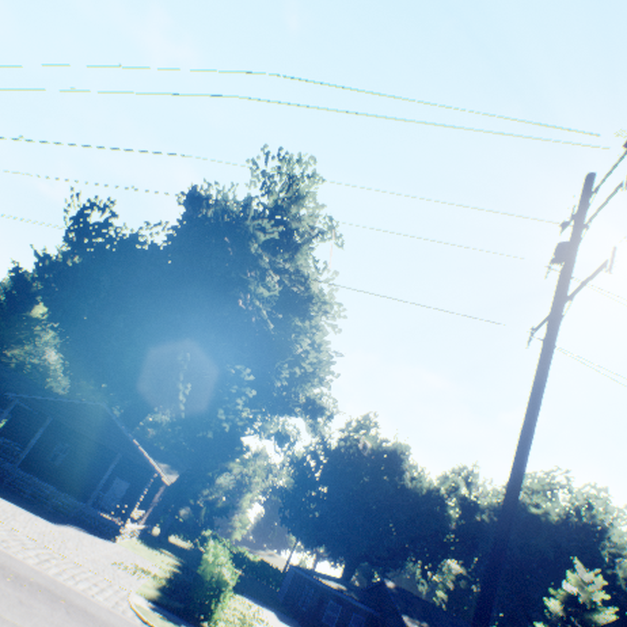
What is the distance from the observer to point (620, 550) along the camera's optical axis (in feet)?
119

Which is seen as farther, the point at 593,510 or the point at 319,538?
the point at 319,538

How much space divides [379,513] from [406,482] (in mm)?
5453

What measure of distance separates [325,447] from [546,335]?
52.0 meters

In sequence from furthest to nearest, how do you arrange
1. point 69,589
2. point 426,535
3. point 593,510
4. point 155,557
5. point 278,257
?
point 426,535 → point 593,510 → point 278,257 → point 155,557 → point 69,589

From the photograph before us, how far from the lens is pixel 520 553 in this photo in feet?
128

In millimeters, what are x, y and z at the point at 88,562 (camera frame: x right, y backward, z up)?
(-9124, -16074, -10107)

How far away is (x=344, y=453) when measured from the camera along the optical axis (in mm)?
58543

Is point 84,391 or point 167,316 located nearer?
point 167,316

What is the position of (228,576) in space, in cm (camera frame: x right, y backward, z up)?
(-336, -1596, -1035)

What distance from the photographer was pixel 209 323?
32.4m

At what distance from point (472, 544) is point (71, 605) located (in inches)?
1560

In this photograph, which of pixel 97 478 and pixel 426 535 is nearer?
pixel 97 478

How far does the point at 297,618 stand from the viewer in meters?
32.4

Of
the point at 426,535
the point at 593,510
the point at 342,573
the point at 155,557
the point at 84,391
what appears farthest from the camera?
the point at 84,391

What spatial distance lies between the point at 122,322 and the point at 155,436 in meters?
38.7

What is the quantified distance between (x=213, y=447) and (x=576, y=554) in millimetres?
32088

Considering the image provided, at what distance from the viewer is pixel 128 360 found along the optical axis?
98.4 ft

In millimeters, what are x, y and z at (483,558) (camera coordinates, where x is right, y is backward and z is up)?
(16381, -41469, -23907)

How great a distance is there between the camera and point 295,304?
42796 mm

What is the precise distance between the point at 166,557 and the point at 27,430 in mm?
13594

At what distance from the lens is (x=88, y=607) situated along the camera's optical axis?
11.2 m

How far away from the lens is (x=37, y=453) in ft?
94.6
